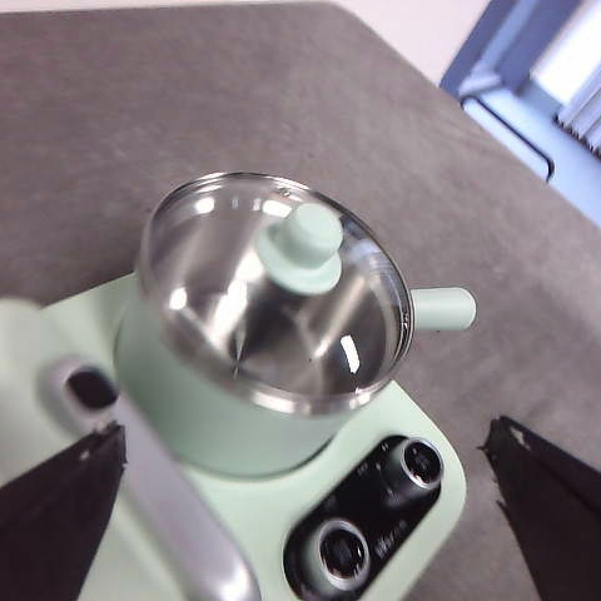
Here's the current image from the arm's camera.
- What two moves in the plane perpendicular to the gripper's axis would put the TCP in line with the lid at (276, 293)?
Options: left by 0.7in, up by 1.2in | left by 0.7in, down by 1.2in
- left by 0.7in, down by 1.2in
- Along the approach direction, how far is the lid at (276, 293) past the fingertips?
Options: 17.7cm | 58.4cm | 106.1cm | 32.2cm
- 17.7cm
